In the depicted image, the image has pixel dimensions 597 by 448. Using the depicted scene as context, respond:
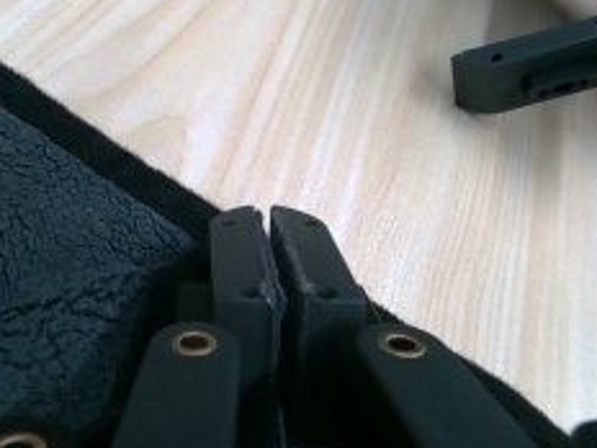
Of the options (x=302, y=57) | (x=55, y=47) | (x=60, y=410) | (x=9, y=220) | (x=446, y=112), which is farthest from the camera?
(x=446, y=112)

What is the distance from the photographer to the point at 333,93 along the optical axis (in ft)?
0.549

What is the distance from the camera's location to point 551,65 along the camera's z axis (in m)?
0.171

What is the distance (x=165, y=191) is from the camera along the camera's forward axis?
12.1cm

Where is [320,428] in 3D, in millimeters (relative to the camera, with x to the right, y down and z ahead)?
(3, 30, 84)

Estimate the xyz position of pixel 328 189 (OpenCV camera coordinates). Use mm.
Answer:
(7, -9, 149)

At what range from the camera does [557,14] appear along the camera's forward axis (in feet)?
0.853

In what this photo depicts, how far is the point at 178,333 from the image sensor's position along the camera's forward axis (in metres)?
0.071

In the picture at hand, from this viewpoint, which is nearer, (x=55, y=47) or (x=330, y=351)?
(x=330, y=351)

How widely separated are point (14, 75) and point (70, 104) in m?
0.014

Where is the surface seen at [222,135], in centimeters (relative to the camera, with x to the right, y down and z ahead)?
(-2.0, -2.2, 14.0)

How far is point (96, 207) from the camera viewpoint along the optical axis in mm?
111

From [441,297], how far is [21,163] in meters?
0.106

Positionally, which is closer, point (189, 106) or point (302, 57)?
point (189, 106)

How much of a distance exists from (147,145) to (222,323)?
0.064m

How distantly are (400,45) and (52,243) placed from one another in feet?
0.456

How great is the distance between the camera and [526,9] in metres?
0.249

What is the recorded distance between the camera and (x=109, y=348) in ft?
0.280

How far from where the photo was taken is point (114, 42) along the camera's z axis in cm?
13.7

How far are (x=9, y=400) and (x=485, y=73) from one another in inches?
5.92

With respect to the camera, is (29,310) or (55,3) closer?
(29,310)

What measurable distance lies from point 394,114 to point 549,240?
59 mm

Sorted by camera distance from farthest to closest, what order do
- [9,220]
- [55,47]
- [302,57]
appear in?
[302,57], [55,47], [9,220]
